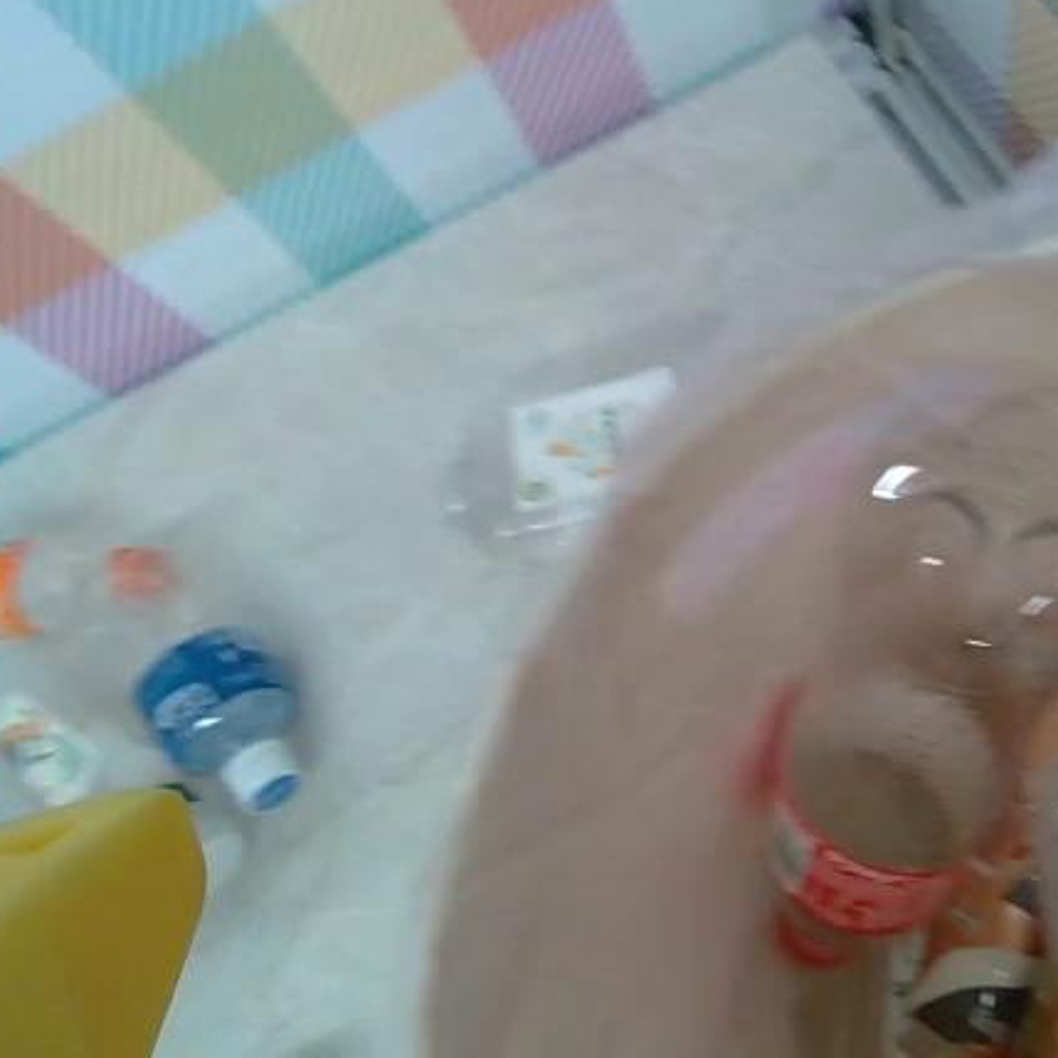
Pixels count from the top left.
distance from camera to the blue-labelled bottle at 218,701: 18.7 inches
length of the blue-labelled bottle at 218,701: 3.8 inches
